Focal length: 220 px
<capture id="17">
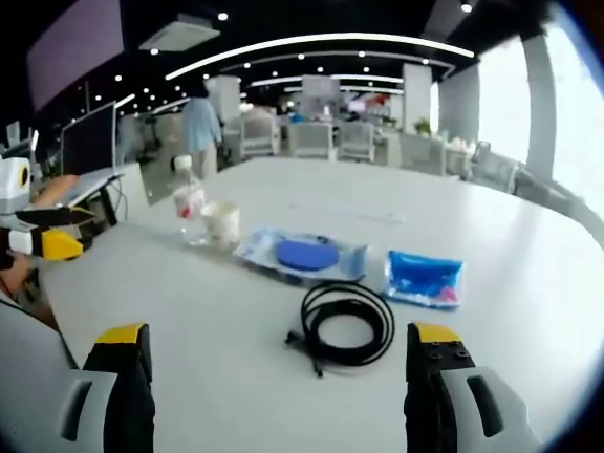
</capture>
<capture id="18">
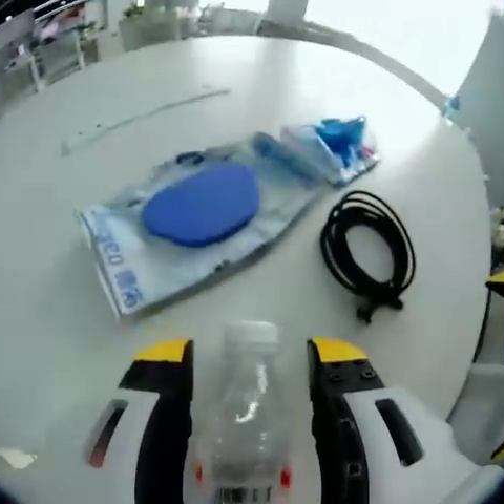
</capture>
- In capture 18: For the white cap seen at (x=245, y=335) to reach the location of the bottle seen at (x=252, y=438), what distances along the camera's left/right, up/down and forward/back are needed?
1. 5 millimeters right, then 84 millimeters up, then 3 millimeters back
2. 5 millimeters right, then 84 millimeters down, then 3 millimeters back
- 2. 5 millimeters right, then 84 millimeters down, then 3 millimeters back
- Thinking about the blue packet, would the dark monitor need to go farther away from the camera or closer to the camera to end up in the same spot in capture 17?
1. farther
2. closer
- 2. closer
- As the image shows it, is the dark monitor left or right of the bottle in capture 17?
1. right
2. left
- 2. left
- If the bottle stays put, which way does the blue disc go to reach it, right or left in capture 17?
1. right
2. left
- 2. left
